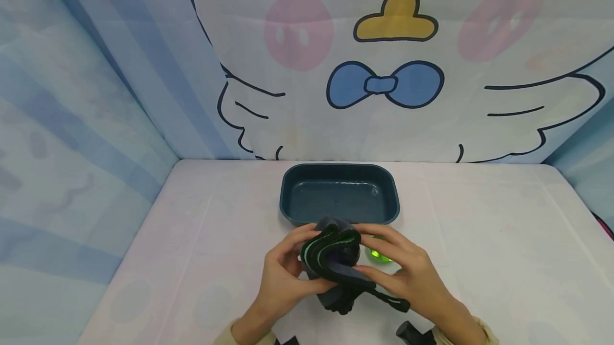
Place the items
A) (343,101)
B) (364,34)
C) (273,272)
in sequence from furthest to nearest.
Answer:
(343,101), (364,34), (273,272)

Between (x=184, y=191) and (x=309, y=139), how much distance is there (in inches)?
13.79

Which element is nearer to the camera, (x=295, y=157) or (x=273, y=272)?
(x=273, y=272)

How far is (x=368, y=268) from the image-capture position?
0.979ft

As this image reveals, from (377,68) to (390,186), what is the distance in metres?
0.262

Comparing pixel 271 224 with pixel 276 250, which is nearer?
pixel 276 250

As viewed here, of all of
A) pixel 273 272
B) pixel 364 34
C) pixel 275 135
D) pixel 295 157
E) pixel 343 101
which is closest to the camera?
pixel 273 272

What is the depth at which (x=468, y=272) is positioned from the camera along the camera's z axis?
44.0cm

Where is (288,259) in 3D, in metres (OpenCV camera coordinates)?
(-0.024, 0.137, 0.339)

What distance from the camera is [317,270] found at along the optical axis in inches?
10.26

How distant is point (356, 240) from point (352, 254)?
4.6 centimetres

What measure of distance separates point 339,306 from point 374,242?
0.113 metres

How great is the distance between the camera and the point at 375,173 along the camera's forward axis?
53.3cm

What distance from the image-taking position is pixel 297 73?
0.425 meters

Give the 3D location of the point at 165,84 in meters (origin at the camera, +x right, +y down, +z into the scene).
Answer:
(-0.267, -0.189, 0.444)

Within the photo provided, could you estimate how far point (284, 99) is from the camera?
19.15 inches

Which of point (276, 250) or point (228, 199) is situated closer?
point (276, 250)

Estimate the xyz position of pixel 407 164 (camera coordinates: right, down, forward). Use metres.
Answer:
(0.273, -0.028, 0.622)

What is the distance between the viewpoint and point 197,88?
17.37 inches

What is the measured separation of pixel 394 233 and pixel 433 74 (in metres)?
0.335

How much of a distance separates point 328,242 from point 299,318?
9.71 inches

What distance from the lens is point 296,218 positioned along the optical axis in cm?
51.9

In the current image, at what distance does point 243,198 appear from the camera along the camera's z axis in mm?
574
